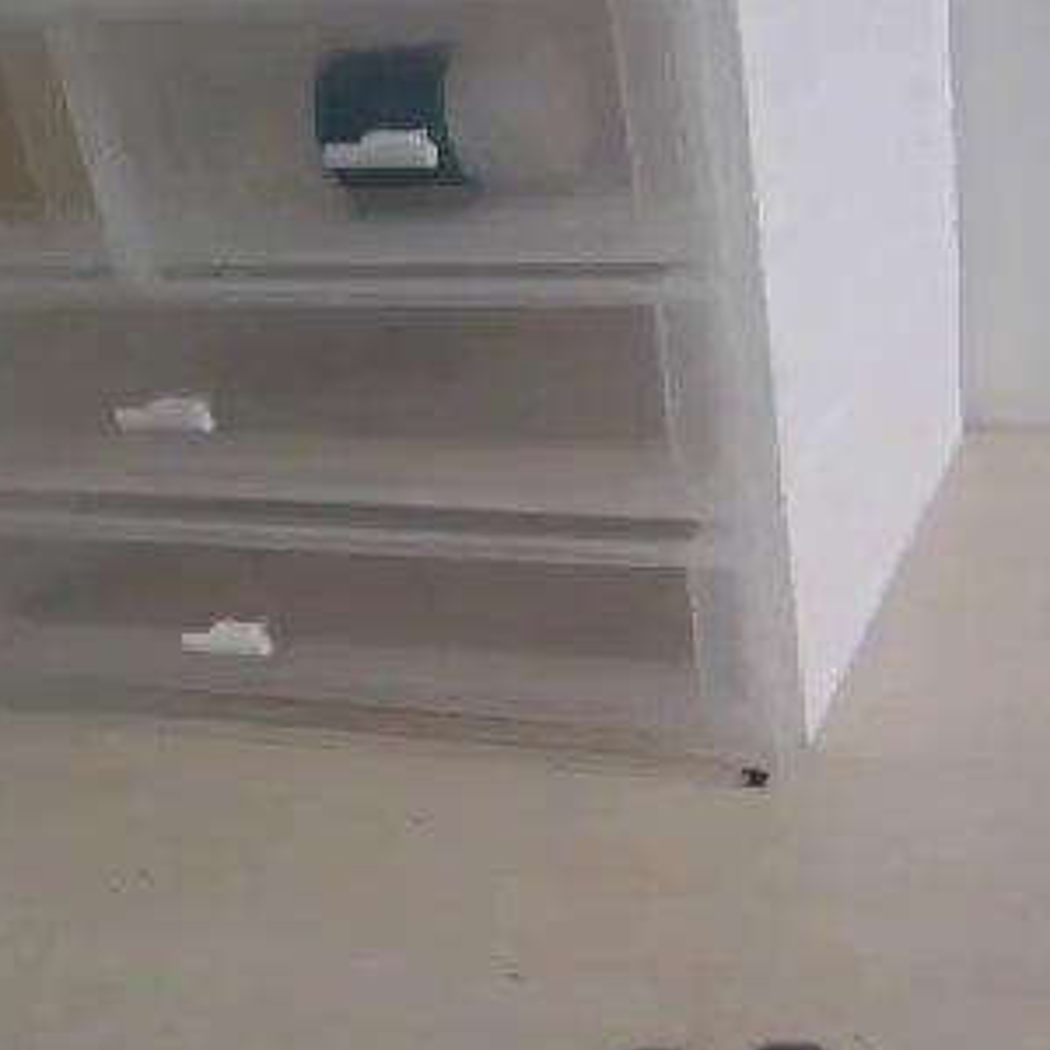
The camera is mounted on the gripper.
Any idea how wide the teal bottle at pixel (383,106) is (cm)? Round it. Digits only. 4
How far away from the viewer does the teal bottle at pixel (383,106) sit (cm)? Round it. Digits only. 45
